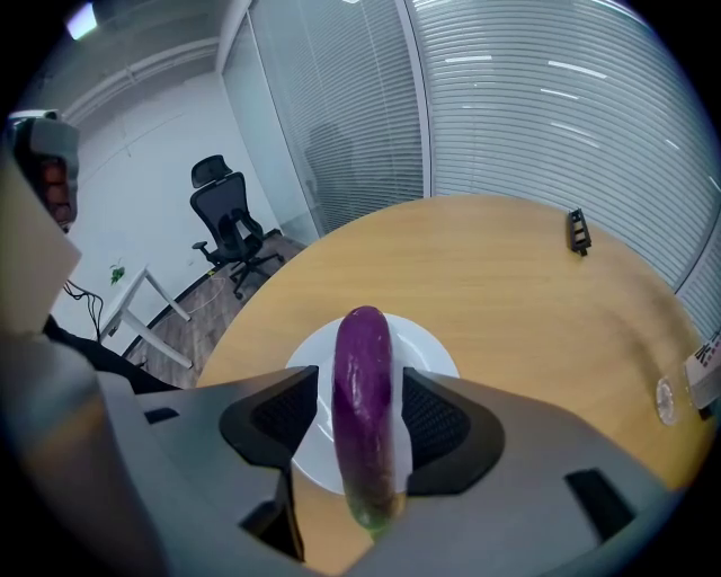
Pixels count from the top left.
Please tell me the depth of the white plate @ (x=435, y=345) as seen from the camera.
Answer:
That's 13.3 cm.
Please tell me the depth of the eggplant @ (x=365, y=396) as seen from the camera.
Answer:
That's 8.7 cm.
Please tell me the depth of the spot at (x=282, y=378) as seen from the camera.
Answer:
That's 6.9 cm.
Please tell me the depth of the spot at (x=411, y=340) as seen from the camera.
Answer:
That's 14.2 cm.
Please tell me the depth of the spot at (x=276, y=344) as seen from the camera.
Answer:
That's 18.2 cm.
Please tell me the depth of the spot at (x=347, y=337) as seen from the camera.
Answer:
That's 10.6 cm.
